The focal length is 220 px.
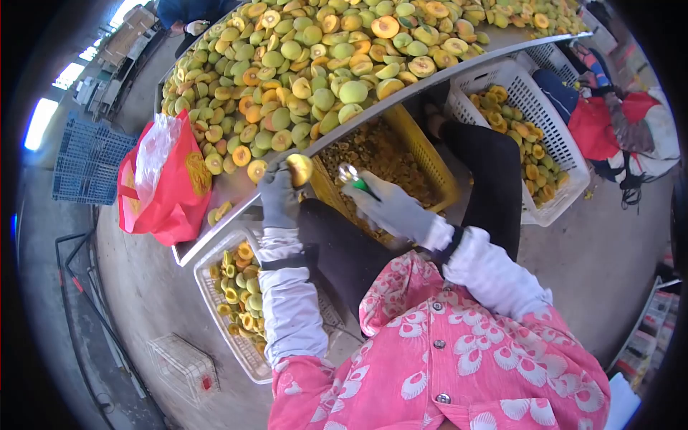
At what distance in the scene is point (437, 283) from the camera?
0.391 metres

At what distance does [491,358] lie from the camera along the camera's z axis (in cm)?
16.6

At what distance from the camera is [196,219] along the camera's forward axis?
1.780ft

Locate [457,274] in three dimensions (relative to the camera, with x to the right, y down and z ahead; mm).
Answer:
(155, 74, 298)

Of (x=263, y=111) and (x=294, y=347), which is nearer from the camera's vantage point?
(x=294, y=347)

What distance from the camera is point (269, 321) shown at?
31.5cm

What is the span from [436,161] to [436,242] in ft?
1.168

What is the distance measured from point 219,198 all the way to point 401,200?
0.528 metres

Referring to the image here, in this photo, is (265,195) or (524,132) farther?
(524,132)

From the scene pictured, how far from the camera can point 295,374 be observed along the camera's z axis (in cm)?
24.2

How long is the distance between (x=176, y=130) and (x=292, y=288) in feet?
1.645

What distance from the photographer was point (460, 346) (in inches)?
8.22

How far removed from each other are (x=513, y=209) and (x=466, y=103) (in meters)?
0.349

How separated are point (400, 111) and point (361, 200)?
399 millimetres

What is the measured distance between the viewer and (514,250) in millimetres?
428

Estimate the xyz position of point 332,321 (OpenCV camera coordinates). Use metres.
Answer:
(-0.083, 0.382, 0.815)

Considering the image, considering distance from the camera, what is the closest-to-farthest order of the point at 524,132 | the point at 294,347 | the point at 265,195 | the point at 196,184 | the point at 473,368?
the point at 473,368 → the point at 294,347 → the point at 265,195 → the point at 196,184 → the point at 524,132

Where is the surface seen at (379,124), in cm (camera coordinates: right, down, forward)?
(11.2, -42.8, 87.4)

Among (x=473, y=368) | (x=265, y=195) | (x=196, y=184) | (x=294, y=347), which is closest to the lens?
(x=473, y=368)

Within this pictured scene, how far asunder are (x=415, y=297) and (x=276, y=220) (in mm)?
296

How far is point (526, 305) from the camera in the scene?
0.719 ft

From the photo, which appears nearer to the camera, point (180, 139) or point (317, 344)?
point (317, 344)

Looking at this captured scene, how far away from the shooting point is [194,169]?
437 mm
